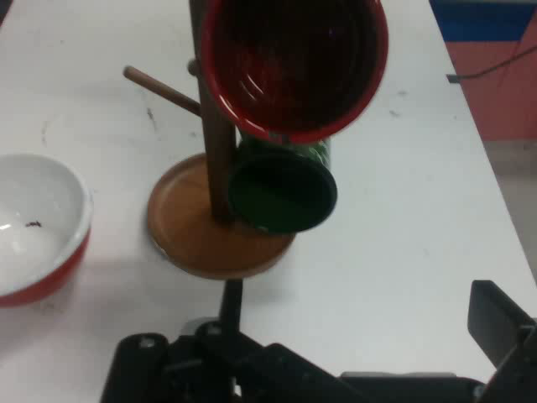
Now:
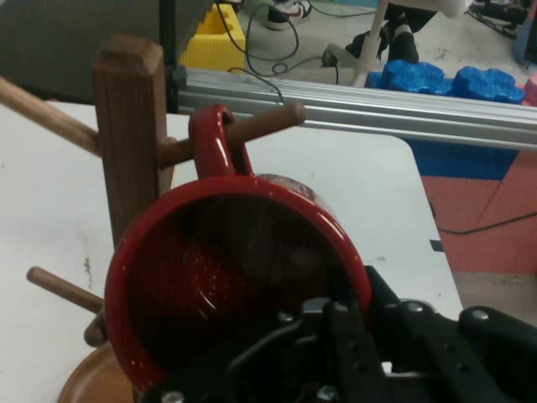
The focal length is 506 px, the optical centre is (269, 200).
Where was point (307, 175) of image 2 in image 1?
hidden
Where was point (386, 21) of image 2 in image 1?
out of view
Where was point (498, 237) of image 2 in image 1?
[518, 101]
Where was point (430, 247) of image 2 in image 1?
[446, 80]
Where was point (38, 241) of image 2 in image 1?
[104, 98]
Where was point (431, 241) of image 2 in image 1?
[448, 75]
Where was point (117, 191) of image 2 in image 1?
out of view
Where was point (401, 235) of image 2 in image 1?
[420, 74]
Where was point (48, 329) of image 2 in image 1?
[127, 161]
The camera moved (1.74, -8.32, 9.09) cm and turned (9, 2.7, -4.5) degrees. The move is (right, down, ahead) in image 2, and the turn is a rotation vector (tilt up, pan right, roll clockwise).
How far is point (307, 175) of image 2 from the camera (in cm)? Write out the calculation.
In image 1: hidden, so can't triangulate
Depth by eye ≈ 65.0 cm
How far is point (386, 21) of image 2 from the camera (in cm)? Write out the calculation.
In image 1: out of view, so can't triangulate
Depth by eye ≈ 186.4 cm
